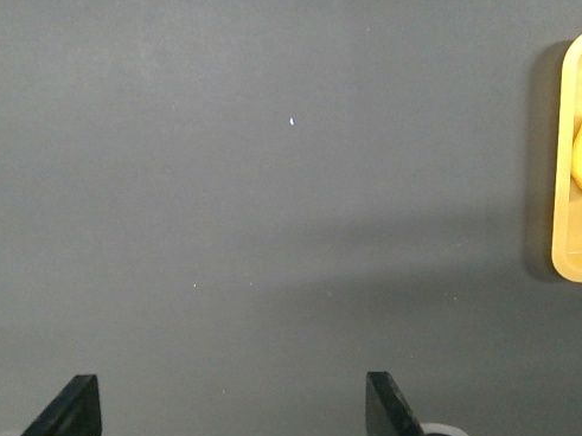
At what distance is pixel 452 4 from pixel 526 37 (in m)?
0.085

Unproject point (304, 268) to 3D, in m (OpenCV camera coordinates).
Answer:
(0.014, 0.058, 0.530)

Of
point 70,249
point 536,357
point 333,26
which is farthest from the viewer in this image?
point 536,357

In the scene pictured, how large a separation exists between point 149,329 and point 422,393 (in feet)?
1.121

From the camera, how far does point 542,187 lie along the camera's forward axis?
0.520 m

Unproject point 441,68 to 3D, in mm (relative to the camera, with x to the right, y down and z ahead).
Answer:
(156, -156, 490)

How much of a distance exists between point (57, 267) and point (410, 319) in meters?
0.420

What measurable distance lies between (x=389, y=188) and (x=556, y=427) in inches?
14.66

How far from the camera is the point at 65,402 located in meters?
0.125

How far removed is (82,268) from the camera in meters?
0.522

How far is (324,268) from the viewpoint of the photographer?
53.1 centimetres

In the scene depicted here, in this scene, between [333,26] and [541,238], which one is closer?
[333,26]

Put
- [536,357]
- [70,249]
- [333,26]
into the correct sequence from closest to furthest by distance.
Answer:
[333,26]
[70,249]
[536,357]

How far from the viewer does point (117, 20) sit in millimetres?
469

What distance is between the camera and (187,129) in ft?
1.623

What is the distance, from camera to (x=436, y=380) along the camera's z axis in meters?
0.563

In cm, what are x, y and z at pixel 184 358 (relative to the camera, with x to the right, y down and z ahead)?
(-13.1, 17.2, 54.9)

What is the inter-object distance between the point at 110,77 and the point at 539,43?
0.447 m

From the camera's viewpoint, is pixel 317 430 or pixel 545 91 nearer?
pixel 545 91

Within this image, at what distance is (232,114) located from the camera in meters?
0.493

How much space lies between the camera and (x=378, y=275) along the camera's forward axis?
0.535m

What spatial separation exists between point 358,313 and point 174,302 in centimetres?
21.7

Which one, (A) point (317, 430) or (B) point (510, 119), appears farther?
(A) point (317, 430)
